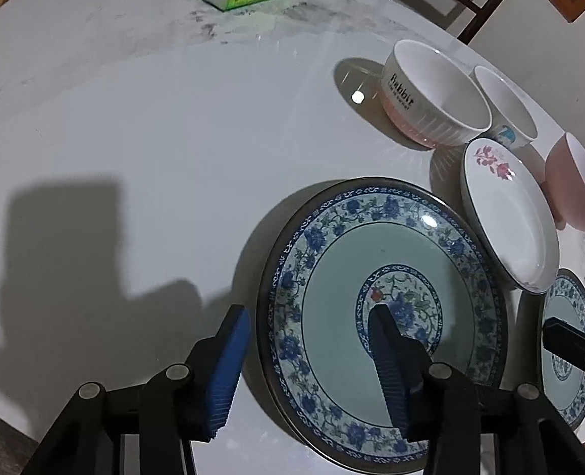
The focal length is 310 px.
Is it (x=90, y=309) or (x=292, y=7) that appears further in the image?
(x=292, y=7)

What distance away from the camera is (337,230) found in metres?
0.20

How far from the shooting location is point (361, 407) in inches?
6.37

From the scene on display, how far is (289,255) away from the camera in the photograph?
173 mm

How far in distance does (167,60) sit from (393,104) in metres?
0.20

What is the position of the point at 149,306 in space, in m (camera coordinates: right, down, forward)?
(-0.079, 0.038, 0.156)

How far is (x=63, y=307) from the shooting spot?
13.8 centimetres

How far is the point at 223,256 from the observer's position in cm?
17.9

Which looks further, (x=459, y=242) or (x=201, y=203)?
(x=459, y=242)

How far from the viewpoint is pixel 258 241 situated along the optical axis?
0.622 ft

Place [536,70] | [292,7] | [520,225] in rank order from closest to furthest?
[520,225], [292,7], [536,70]

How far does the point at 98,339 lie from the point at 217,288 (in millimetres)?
76

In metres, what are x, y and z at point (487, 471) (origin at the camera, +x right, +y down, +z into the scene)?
(0.163, 0.204, 0.170)

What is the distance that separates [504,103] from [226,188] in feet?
1.24

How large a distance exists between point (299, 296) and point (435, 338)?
0.11 metres

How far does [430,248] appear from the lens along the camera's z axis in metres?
0.22

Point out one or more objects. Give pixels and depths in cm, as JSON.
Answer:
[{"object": "blue plate", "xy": [334, 310], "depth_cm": 18.1}]

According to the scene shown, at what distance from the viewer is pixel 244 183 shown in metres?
0.20
